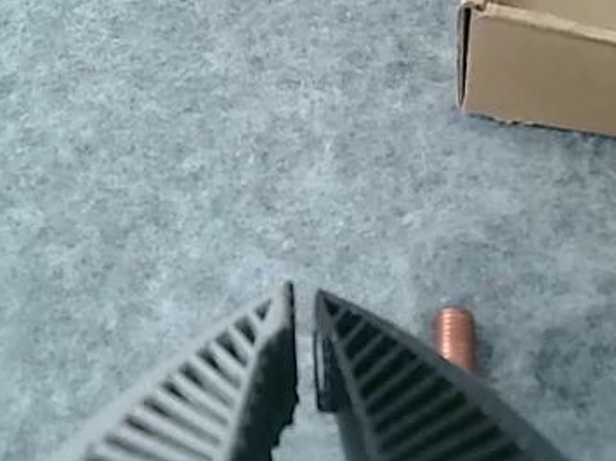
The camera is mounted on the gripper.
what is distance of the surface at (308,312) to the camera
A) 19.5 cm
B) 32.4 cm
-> A)
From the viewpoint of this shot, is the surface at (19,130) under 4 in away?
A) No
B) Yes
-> A)
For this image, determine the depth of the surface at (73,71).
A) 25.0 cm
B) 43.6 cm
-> A)
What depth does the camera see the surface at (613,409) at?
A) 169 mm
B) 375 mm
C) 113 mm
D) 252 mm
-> A)
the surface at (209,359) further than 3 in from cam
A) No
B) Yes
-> B)
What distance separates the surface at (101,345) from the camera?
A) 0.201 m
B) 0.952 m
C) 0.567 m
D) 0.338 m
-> A)
